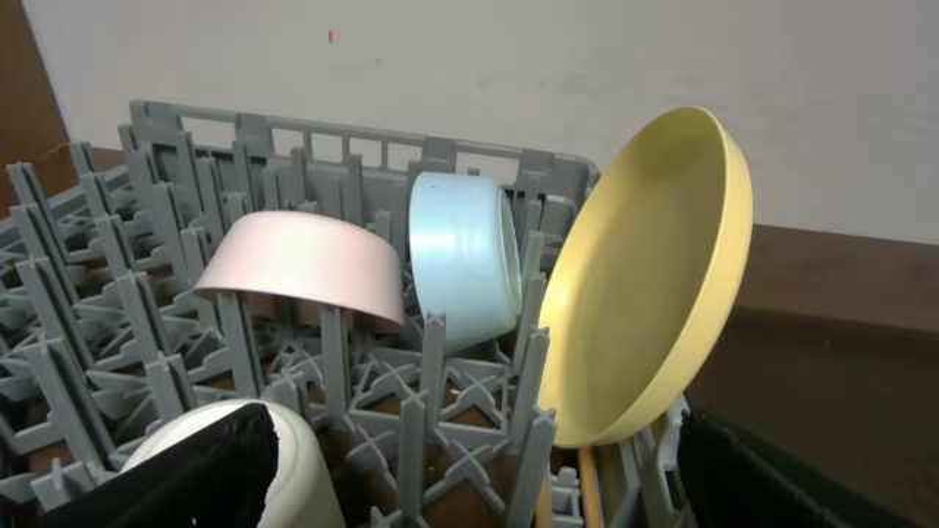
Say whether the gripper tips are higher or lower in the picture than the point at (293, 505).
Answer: higher
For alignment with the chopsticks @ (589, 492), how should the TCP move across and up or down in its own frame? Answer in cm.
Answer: right 6.1 cm, then down 14.2 cm
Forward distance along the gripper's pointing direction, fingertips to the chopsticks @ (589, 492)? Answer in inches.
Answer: 3.9 in
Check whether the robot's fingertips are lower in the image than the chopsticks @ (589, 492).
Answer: no
